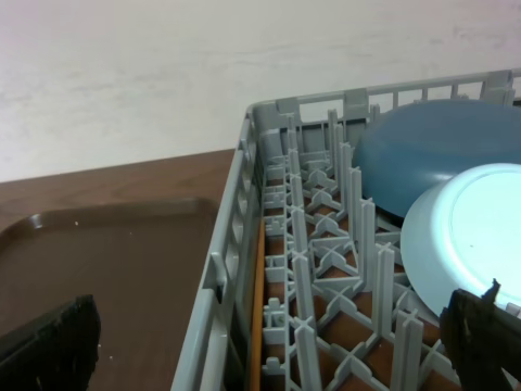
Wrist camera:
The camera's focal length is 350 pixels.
TCP to the wooden stick near x=259, y=315 along tool axis (m) = 0.141
fingertip-to-wooden stick near x=259, y=315 lateral offset (m; count right as positive) = -0.005
